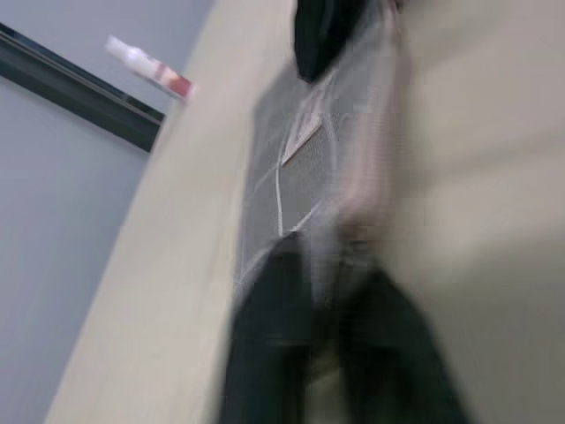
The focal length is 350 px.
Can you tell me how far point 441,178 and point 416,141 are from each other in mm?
20

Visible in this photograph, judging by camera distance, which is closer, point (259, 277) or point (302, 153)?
point (259, 277)

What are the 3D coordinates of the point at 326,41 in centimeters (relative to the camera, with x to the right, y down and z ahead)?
(2.0, -8.0, 16.2)

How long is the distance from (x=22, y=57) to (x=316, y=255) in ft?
3.287

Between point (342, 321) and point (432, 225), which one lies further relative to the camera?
point (432, 225)

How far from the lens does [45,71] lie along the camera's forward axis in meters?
0.814

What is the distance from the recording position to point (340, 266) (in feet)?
0.237

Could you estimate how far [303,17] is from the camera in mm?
171

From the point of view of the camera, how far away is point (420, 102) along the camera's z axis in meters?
0.135

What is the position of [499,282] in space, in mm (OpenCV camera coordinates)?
(56, 18, 90)

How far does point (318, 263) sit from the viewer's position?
7.3 centimetres

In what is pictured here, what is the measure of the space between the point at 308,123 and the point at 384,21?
0.173 feet

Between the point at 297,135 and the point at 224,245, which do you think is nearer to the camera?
the point at 297,135

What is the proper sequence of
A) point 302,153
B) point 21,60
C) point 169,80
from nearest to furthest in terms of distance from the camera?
point 302,153 < point 169,80 < point 21,60

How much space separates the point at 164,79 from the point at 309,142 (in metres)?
0.493

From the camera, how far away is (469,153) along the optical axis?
11.1 cm

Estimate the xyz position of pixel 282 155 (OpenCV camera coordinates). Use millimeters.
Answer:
(0, -30, 178)

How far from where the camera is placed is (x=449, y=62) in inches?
5.30

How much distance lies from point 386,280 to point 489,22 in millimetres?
114

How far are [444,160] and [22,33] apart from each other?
3.373 ft

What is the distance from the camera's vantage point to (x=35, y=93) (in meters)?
0.837

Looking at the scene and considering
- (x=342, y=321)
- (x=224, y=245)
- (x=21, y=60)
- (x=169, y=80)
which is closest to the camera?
(x=342, y=321)

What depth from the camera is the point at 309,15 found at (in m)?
0.167
